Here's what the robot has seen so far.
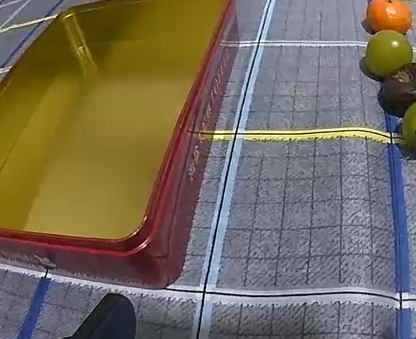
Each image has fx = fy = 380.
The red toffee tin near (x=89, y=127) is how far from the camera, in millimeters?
285 millimeters
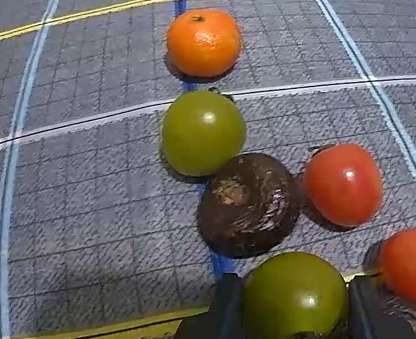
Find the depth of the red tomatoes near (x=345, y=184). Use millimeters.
136 millimeters
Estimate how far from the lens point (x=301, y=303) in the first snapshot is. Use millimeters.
168 millimeters
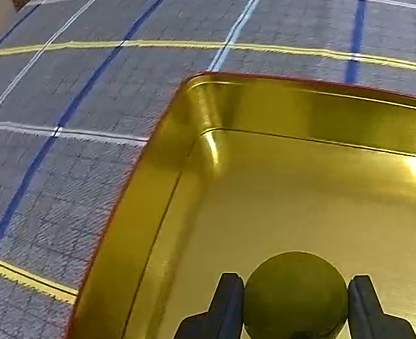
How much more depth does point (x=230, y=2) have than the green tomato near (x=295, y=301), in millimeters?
242 millimeters
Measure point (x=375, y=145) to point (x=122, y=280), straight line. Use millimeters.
159 millimeters
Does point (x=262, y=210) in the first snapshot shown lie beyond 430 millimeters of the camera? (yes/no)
no
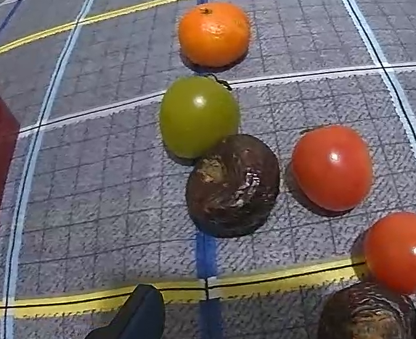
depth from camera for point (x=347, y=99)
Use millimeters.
182 millimeters
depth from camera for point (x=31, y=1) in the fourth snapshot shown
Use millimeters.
338 millimeters
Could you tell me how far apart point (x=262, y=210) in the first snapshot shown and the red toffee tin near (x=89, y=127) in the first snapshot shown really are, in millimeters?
156 millimeters
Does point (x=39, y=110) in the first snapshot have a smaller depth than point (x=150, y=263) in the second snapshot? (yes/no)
no
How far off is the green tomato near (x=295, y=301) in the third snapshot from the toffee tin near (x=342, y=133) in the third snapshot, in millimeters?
130 millimeters
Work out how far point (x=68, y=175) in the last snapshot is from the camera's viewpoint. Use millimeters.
191 millimeters
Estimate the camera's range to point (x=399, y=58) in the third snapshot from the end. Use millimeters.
214 millimeters
